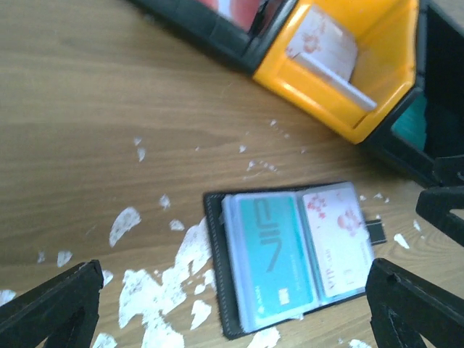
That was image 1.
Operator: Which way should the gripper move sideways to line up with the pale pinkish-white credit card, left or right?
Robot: Right.
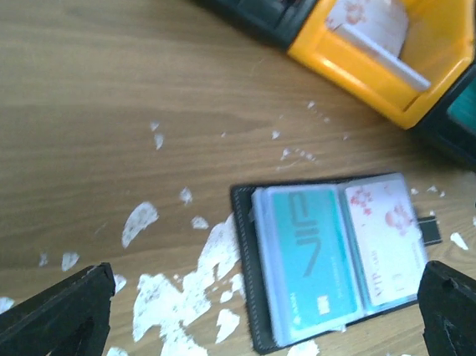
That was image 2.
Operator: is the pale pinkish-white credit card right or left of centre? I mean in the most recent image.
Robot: Right.
